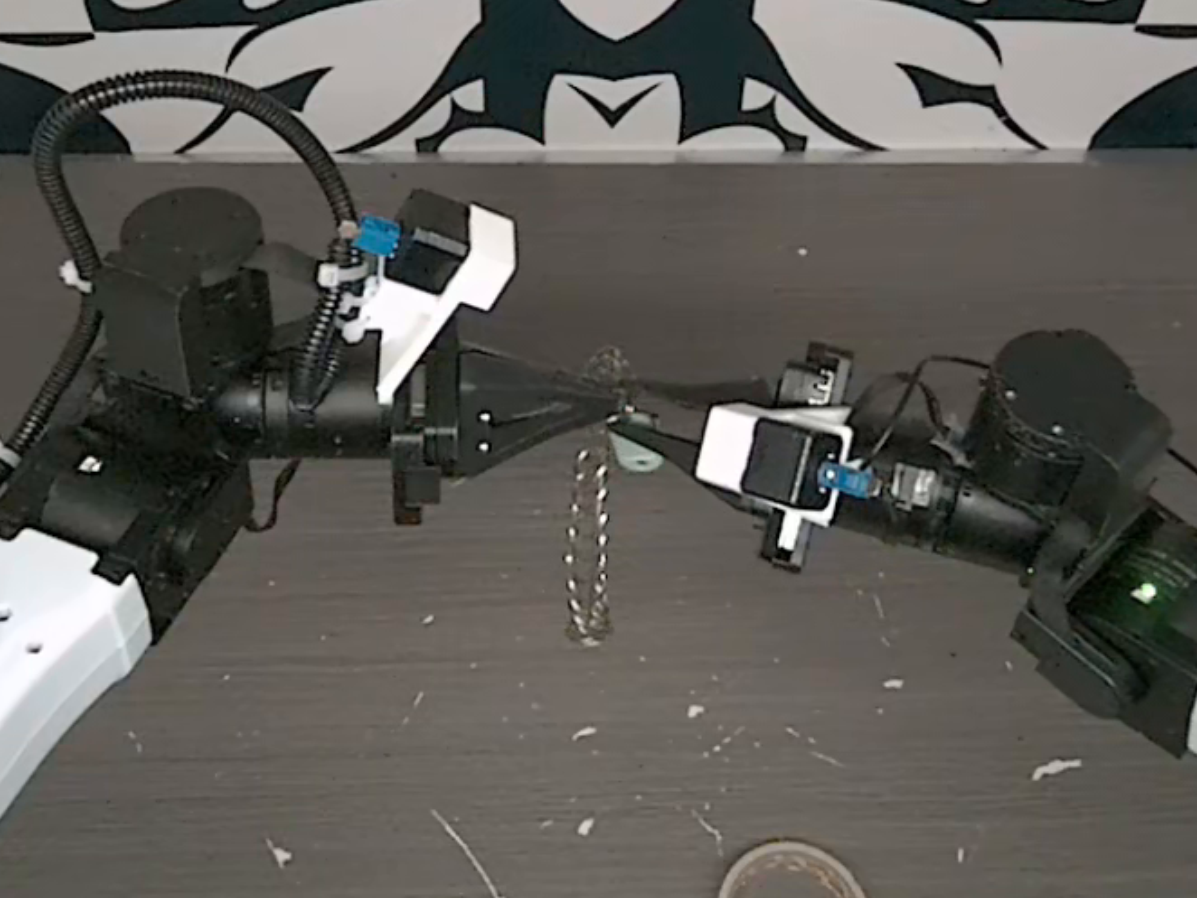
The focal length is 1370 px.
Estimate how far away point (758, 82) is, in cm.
121.8
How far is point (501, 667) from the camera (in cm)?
92.7
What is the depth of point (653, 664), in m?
0.933
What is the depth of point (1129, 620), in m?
0.543
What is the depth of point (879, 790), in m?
0.883
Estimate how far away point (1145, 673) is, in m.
0.541
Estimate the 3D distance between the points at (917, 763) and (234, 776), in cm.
44.5
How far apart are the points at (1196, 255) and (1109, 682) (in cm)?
76.4
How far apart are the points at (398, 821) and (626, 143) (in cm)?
63.4
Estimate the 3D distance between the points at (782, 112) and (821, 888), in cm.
66.6
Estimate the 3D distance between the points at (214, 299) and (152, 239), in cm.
3.5
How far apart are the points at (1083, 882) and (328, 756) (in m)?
0.479
